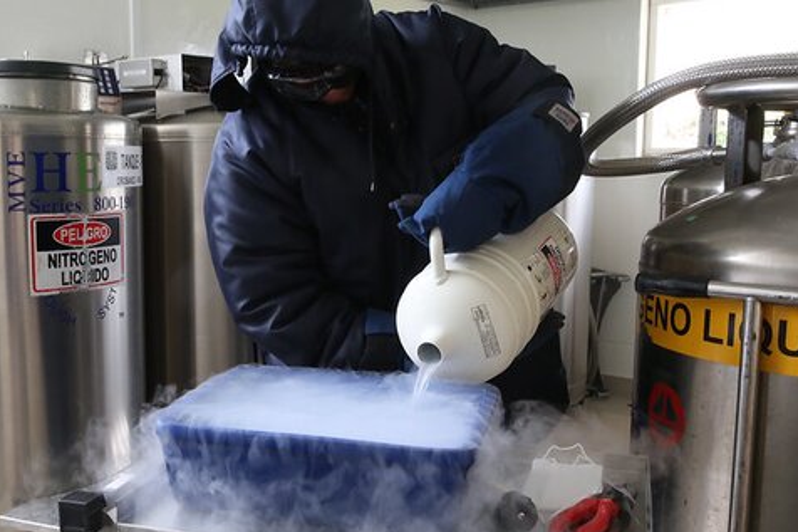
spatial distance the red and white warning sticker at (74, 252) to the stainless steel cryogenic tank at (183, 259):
0.65m.
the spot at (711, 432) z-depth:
2.37m.
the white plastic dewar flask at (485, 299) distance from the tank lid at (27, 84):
1.32m.
